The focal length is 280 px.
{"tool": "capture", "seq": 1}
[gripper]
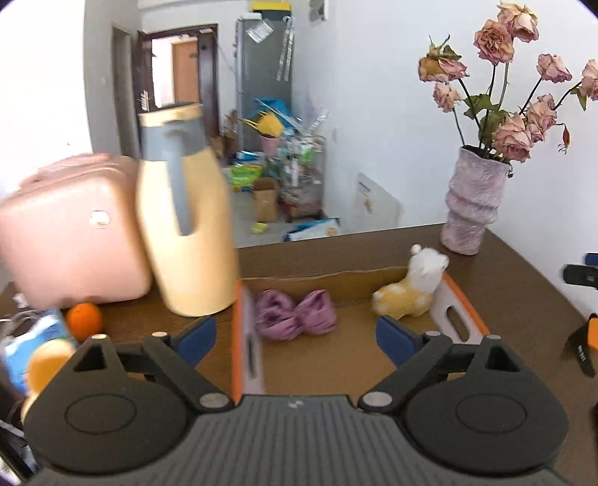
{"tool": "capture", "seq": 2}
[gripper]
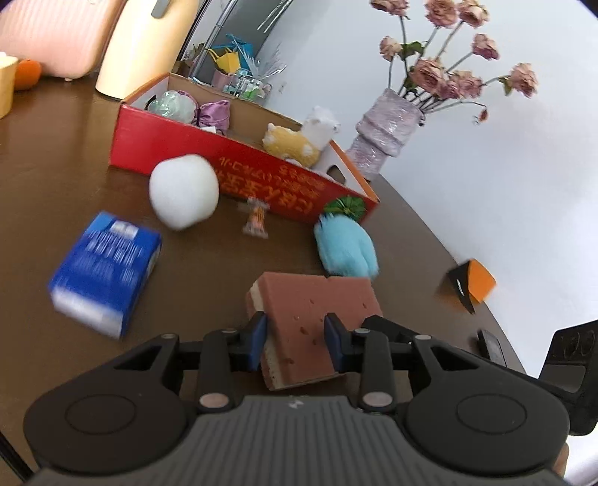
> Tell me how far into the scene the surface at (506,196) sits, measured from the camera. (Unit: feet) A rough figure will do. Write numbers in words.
two feet
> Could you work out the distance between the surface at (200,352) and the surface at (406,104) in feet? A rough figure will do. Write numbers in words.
two feet
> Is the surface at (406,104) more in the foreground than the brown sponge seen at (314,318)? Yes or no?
no
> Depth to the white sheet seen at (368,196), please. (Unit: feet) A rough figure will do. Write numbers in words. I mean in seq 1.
five feet
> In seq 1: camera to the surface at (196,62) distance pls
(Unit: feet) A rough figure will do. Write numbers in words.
twelve feet
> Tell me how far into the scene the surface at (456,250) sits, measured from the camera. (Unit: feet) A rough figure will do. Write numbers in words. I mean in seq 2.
two feet
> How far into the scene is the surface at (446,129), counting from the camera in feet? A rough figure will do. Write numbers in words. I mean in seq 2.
two feet
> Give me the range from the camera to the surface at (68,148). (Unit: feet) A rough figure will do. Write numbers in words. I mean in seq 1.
six feet
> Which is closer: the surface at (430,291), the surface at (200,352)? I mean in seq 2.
the surface at (200,352)
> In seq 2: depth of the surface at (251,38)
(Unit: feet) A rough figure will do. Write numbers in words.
eight feet
